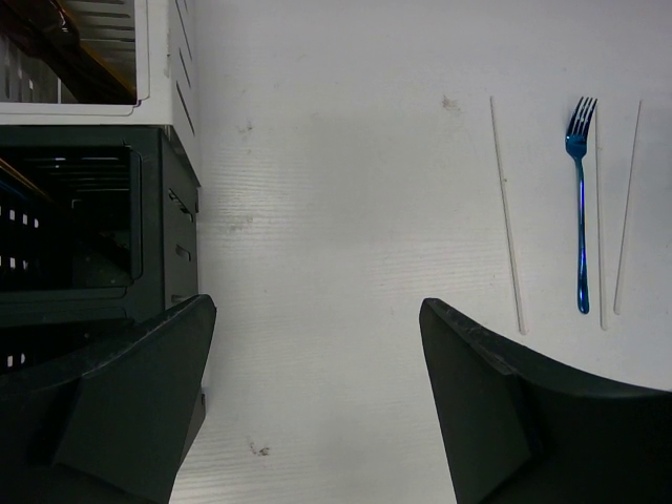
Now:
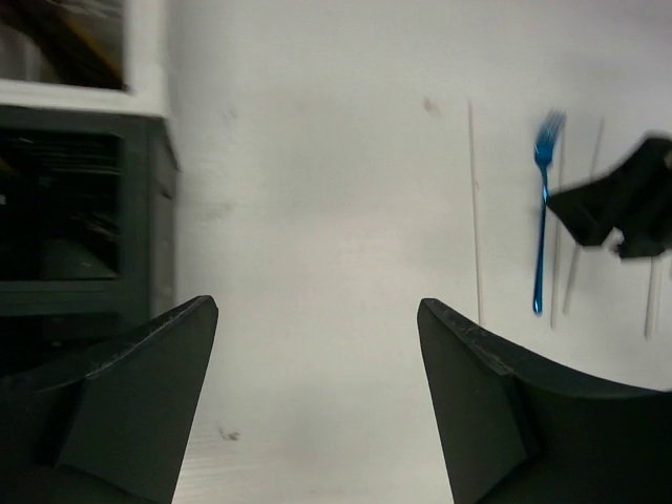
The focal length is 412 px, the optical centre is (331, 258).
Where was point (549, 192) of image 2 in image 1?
[586, 183]
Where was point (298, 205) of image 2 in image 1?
[319, 212]
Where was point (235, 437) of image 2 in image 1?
[266, 452]
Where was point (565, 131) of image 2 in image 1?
[598, 119]
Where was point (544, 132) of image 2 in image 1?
[575, 122]
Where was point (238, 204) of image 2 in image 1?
[259, 215]
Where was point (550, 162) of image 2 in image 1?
[584, 151]
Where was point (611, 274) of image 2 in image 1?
[664, 266]
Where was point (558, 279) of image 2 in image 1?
[605, 275]
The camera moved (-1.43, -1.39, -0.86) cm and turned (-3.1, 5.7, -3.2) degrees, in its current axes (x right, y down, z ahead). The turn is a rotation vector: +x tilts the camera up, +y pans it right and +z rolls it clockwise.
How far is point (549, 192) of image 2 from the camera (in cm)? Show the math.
In image 1: (586, 183)
Lens distortion: small
With the camera's turn undone = (586, 183) rotated by (3.1, -5.7, 3.2) degrees = (539, 177)
Shift in y = 177 − 192 = -15 px
Pixels from centre = 177 − 258 = -81 px
Depth = (focal length × move down − pixels from centre × move ahead) ÷ shift = (412 × (-1.39) − (-81) × (-0.86)) ÷ (-15) = (-572.68 − 69.66) ÷ (-15) = -642.34 ÷ (-15) = 42.8 cm
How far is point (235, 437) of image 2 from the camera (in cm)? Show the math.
In image 1: (266, 452)
Lens distortion: small
With the camera's turn undone = (266, 452) rotated by (3.1, -5.7, 3.2) degrees = (215, 424)
Shift in x = 215 − 235 = -20 px
Pixels from centre = 215 − 331 = -116 px
Depth = (focal length × move right − pixels from centre × move ahead) ÷ shift = (412 × (-1.43) − (-116) × (-0.86)) ÷ (-20) = (-589.16 − 99.76) ÷ (-20) = -688.92 ÷ (-20) = 34.4 cm
